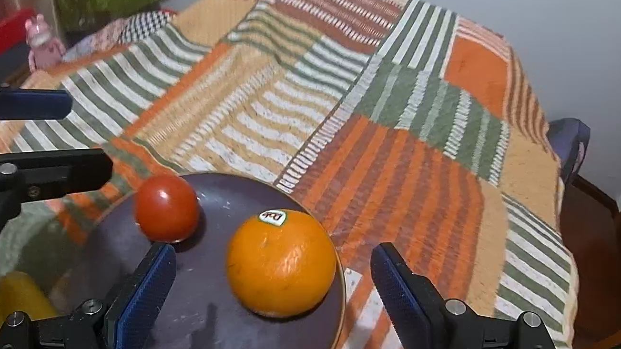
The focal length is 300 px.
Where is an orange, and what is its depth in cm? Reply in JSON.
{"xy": [281, 255], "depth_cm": 15.6}
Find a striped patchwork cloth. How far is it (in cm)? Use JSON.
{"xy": [398, 117], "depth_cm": 31.9}
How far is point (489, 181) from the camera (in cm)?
27.2
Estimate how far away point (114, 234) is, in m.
0.204
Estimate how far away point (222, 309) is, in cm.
18.1
